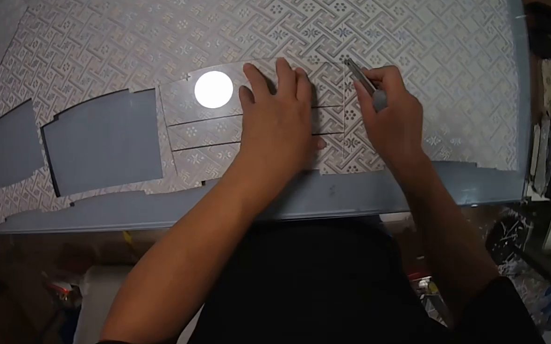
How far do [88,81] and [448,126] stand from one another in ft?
1.990

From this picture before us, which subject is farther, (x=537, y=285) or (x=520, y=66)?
(x=537, y=285)

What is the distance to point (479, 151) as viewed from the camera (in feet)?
1.356

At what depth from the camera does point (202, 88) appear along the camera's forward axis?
62.13 inches

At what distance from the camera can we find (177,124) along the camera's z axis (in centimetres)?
41.4

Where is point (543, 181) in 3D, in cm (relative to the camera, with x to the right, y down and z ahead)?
(53.8, -0.1, 39.2)

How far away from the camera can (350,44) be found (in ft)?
1.259

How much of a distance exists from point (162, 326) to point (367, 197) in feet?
1.149

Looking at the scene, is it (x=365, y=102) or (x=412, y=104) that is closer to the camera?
(x=412, y=104)

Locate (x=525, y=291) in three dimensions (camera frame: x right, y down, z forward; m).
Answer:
(1.968, 0.878, 1.463)

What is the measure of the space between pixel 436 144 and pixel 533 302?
2410 millimetres

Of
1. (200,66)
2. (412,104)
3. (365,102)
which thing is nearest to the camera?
(412,104)

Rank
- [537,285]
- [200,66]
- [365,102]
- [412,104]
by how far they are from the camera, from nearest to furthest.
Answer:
[412,104]
[365,102]
[200,66]
[537,285]

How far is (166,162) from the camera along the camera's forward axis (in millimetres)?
427

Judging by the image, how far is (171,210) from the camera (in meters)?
0.446

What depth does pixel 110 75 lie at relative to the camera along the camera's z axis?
1.294ft

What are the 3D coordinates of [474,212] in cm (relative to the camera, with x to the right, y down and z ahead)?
(118.8, 21.2, 141.2)

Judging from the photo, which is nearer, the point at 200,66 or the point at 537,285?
the point at 200,66

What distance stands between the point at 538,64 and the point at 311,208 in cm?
56.6

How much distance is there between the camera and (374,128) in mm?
351

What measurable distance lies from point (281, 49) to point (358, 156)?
0.649 feet

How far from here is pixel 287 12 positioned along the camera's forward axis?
37.5cm

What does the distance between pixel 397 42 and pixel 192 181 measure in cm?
38.0
